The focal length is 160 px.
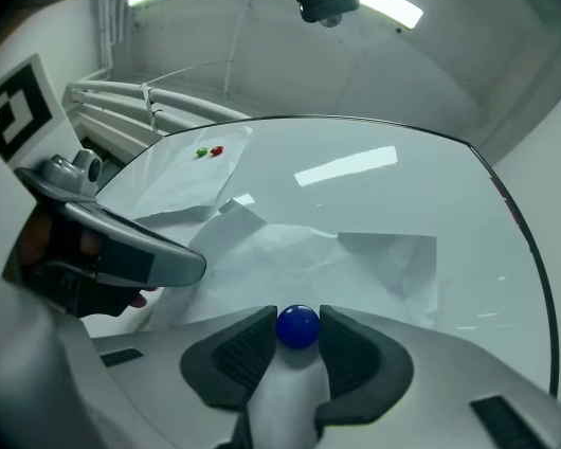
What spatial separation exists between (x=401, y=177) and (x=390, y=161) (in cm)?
4.1

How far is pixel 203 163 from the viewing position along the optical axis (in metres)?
0.284

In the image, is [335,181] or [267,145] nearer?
[335,181]

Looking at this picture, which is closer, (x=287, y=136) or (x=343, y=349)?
(x=343, y=349)

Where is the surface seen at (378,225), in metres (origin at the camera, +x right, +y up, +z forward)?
(0.094, 0.000, 0.137)

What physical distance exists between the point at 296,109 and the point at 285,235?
2.119 metres

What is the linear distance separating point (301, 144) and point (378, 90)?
176.6 cm

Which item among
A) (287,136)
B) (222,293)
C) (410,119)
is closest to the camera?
(222,293)

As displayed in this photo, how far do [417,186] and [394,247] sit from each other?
0.114 meters

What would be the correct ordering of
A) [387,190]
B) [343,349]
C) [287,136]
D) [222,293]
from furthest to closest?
[287,136]
[387,190]
[222,293]
[343,349]

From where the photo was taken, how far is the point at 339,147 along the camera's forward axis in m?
0.241

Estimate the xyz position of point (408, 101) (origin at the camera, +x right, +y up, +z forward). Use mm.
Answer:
(1227, 1262, 1063)

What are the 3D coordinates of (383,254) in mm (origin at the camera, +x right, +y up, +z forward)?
(83, -25, 113)

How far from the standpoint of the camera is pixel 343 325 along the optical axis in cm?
7.3

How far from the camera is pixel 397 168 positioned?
0.187 m

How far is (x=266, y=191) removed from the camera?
19.6 cm

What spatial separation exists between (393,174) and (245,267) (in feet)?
0.707

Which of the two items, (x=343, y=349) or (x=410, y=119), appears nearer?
(x=343, y=349)

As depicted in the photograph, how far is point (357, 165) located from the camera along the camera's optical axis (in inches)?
7.95

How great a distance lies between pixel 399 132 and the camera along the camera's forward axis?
261mm

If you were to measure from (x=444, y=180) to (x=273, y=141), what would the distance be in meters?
0.299

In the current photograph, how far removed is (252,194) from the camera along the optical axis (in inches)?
7.77

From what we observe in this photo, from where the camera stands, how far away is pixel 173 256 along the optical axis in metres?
0.100
